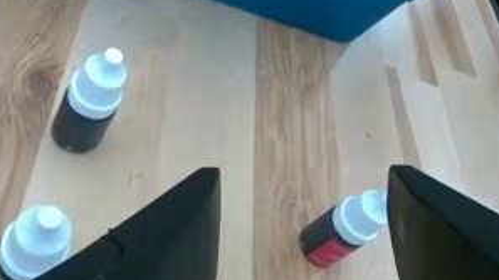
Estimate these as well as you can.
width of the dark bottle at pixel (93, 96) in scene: 0.7 in
